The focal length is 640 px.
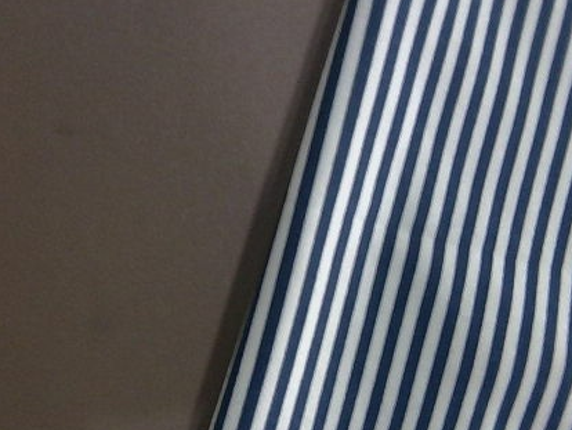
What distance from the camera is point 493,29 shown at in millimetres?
159

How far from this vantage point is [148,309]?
0.150 metres

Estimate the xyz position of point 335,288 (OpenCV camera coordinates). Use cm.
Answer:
(1.2, 1.8, 15.5)

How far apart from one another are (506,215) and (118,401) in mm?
105

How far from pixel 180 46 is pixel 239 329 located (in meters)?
0.068

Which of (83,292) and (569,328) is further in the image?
(569,328)

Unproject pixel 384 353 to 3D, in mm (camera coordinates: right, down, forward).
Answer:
(24, 34, 158)

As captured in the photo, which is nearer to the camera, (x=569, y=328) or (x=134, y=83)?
(x=134, y=83)

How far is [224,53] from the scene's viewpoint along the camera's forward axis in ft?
0.489

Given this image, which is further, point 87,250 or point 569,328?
point 569,328

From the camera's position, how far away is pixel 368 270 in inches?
6.16

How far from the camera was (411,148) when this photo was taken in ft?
0.515

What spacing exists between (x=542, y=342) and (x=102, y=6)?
0.435 ft

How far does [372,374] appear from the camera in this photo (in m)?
0.158

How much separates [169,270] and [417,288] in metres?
0.061

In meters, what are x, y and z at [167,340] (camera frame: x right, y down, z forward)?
(-0.028, 0.030, 0.151)

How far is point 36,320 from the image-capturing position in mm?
145

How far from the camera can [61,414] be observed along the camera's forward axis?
147 millimetres

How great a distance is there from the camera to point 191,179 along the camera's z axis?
149 millimetres

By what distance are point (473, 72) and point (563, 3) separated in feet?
0.091
